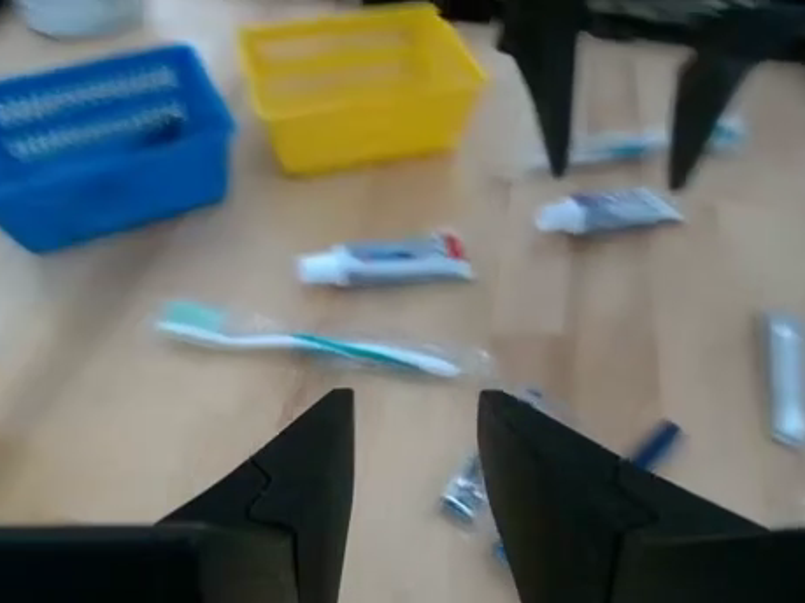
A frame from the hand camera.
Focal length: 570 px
How far off is the small toothpaste tube at column 365, row 263 from whoever took this picture (m)?

0.320 meters.

How far off is the toothbrush at column 193, row 321 from whoever took this picture (m)?

0.301 meters.

Does the ray from the fingers go within 0.05 meters of the small toothpaste tube at column 365, row 263?

Yes.

Lateral offset, tool tip to the toothbrush at column 193, row 321 (m)?

0.103 meters left.

